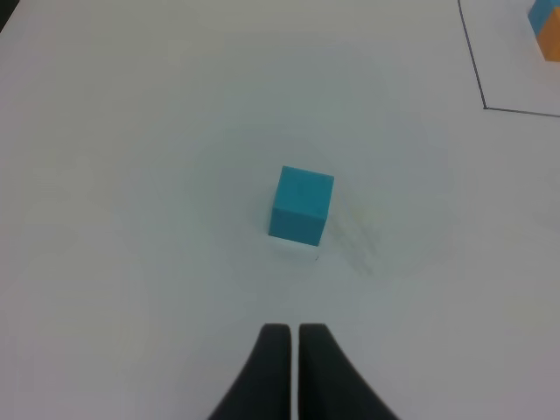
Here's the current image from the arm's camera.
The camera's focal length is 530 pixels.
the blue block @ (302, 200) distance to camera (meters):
0.39
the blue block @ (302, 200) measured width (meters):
0.04
